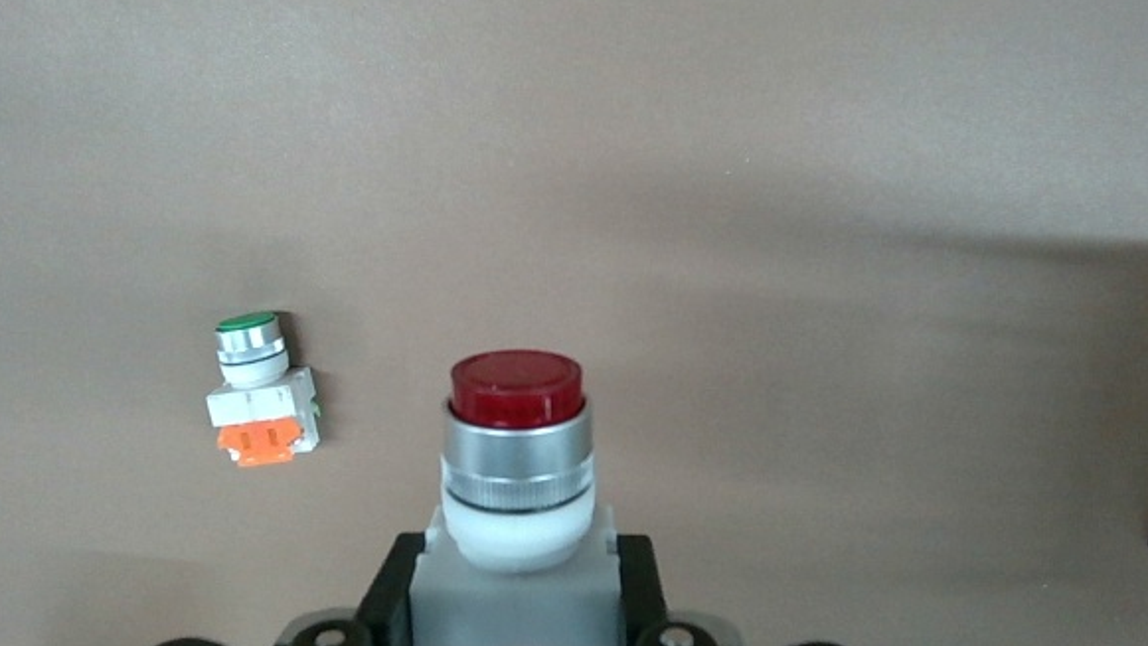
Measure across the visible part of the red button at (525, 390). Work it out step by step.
Physical size ≈ 2.2 cm
Opposite edges: (453, 390), (581, 390)
Apparent size = 581 − 453 = 128 px
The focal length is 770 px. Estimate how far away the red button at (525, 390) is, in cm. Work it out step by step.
Depth = focal length × physical size ÷ apparent size = 770 × 2.2 ÷ 128 = 13.2 cm
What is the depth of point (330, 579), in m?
0.38
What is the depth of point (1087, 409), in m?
0.36
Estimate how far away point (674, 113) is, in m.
0.33
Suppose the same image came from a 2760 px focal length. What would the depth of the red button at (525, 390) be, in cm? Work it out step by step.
Depth = focal length × physical size ÷ apparent size = 2760 × 2.2 ÷ 128 = 47.4 cm
